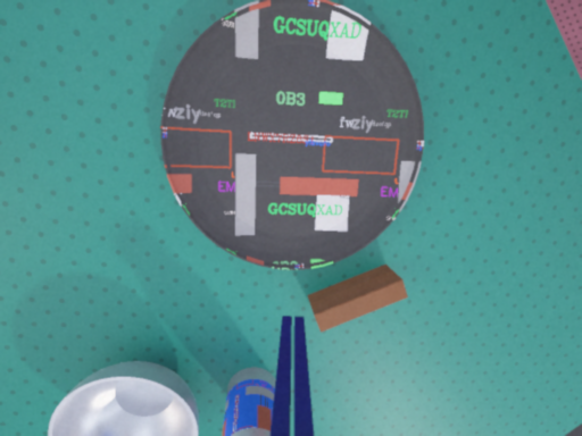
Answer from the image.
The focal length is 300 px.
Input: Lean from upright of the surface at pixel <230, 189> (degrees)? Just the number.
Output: 90
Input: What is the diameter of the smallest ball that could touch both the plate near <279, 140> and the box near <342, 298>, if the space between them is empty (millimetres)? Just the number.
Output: 27
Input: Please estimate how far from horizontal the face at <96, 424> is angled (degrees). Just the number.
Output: 47
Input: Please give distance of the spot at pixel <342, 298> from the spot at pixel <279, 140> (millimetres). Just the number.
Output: 141
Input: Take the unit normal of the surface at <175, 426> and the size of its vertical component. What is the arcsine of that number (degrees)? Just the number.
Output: 45
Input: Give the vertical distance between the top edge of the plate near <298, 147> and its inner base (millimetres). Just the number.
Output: 12
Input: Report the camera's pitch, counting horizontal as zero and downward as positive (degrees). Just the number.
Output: 75
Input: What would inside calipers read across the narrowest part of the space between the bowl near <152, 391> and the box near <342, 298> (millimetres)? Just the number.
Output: 120
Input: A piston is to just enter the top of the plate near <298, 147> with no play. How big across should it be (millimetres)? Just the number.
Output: 201
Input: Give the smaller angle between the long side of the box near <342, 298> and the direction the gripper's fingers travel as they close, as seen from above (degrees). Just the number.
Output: 21
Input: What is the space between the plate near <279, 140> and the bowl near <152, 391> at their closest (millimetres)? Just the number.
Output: 110
